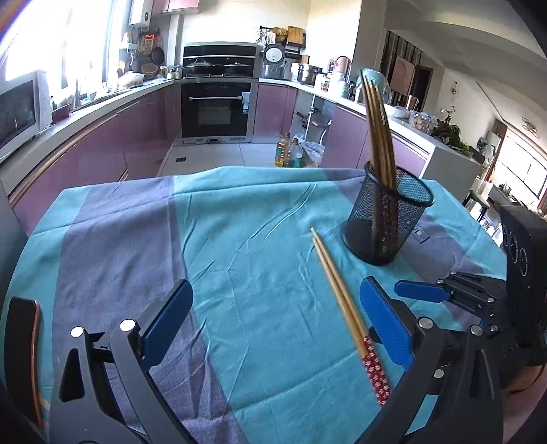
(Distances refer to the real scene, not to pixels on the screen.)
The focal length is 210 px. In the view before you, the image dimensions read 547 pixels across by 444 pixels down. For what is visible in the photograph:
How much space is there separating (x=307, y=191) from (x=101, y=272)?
298 millimetres

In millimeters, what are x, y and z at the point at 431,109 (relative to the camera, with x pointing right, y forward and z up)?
(3282, 3023, 2347)

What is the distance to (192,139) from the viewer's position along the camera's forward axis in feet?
7.14

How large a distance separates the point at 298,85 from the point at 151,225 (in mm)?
2033

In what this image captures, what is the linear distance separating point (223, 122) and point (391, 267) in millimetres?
2373

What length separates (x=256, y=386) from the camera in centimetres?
11.9

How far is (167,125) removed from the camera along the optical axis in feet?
5.88

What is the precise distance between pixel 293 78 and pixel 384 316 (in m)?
2.63

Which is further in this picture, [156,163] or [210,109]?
[210,109]

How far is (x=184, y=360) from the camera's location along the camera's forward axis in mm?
124

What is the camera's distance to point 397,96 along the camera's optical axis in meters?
2.82

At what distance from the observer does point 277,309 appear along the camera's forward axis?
0.575 ft

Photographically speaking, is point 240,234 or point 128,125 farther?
point 128,125

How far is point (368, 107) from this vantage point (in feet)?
0.68

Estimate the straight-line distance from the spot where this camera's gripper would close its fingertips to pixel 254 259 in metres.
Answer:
0.09

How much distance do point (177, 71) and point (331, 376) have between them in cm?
283.8

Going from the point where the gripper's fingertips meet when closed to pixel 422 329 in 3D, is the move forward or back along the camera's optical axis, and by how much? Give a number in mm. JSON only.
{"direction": "back", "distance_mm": 72}

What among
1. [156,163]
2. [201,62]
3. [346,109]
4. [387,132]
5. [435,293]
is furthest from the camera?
[201,62]

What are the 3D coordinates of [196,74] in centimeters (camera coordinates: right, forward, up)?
(-88.2, 179.0, 162.5)

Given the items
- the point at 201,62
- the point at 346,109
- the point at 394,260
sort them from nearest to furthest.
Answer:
1. the point at 394,260
2. the point at 346,109
3. the point at 201,62

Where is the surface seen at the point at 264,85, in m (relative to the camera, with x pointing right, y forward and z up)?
(-0.119, 1.954, 1.478)

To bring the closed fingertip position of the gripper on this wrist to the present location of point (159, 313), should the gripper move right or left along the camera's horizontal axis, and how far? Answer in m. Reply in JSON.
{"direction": "left", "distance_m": 0.050}

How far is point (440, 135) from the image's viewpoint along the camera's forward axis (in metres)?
0.76

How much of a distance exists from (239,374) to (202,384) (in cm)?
3.0

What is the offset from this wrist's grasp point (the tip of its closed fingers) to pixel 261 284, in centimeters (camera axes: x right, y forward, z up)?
(-1.4, 6.2, -2.5)

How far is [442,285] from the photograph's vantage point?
0.480 ft

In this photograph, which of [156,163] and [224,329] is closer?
[224,329]
